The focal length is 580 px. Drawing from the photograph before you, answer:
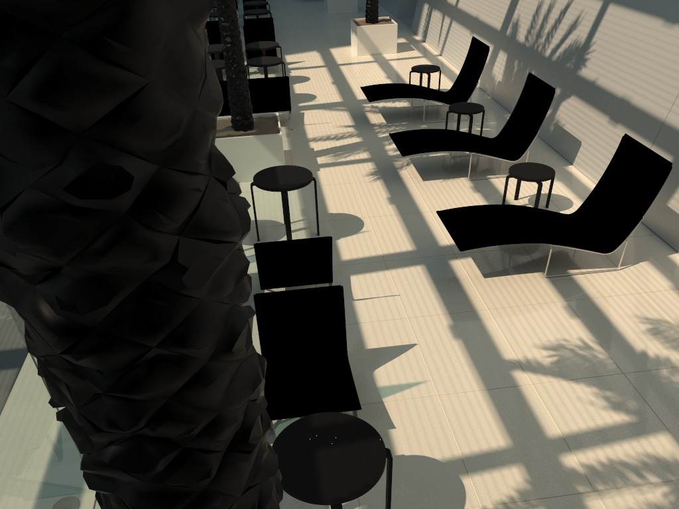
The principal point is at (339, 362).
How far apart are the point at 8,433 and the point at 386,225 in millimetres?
5261

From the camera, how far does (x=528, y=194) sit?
7.81 metres

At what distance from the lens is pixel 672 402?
469cm

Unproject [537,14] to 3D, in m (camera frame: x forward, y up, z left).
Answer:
(9.77, 5.87, -3.34)

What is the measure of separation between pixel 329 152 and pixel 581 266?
4.69m

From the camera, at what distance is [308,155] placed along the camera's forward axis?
362 inches

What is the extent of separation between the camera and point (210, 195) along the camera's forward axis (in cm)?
52

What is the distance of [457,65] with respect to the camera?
13034mm

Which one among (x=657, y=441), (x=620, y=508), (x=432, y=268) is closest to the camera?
(x=620, y=508)

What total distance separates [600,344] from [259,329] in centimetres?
311

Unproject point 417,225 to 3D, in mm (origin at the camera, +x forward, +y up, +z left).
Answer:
(7218, 1703, -973)

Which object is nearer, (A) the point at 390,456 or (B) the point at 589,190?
(A) the point at 390,456

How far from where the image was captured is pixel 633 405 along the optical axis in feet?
15.3

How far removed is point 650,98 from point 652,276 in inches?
99.6

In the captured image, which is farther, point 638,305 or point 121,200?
point 638,305

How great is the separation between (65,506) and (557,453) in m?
3.42

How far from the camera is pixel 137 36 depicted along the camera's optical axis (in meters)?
0.39

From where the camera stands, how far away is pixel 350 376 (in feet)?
15.2

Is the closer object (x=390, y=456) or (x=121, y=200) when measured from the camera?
(x=121, y=200)

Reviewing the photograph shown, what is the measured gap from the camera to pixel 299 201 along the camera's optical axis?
25.8 feet

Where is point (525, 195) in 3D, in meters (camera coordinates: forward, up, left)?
(7.78, 2.24, -2.50)

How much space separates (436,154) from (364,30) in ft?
22.6

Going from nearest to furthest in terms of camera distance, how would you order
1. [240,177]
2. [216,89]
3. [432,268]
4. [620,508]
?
[216,89], [620,508], [432,268], [240,177]
